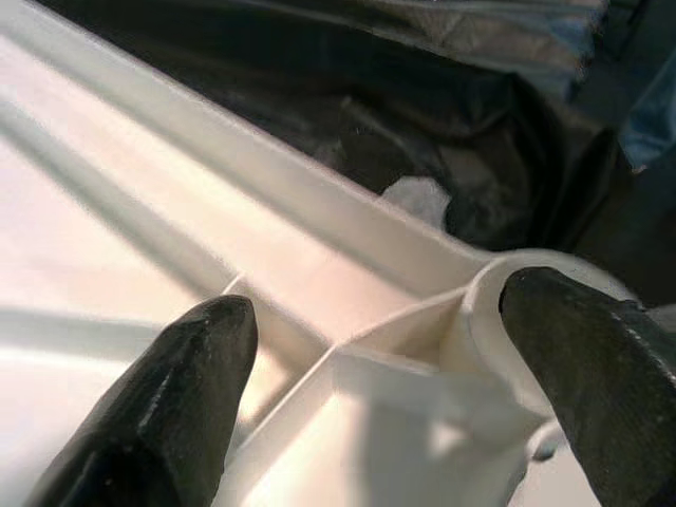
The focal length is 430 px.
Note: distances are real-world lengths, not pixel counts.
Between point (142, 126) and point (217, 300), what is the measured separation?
147 mm

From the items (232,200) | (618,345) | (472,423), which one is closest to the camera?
(618,345)

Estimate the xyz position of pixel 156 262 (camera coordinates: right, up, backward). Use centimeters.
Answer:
(-6.4, -0.3, -14.7)

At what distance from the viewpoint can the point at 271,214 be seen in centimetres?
19.3

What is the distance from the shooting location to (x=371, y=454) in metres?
0.12

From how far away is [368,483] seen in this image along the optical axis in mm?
119

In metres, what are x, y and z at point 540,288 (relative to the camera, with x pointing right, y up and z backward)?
(0.042, -0.008, -0.092)

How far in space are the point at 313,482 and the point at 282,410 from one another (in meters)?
0.02

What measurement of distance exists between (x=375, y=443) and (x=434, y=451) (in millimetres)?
17

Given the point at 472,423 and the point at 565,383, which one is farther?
the point at 472,423

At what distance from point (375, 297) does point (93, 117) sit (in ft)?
0.54

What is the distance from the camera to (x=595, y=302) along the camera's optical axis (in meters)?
0.08

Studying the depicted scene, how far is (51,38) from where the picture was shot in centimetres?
22.4

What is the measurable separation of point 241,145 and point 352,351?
105mm

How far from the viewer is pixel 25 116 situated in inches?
7.14

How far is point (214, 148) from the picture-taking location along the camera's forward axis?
188 millimetres

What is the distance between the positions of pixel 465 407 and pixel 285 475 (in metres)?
0.05

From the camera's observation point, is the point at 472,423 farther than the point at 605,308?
Yes

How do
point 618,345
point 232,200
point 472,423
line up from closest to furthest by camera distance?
1. point 618,345
2. point 472,423
3. point 232,200

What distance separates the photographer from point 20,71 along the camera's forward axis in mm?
223

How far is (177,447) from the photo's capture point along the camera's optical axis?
0.199ft

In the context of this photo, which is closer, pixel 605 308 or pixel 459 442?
pixel 605 308

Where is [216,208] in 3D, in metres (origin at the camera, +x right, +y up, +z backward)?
(-0.053, 0.018, -0.178)
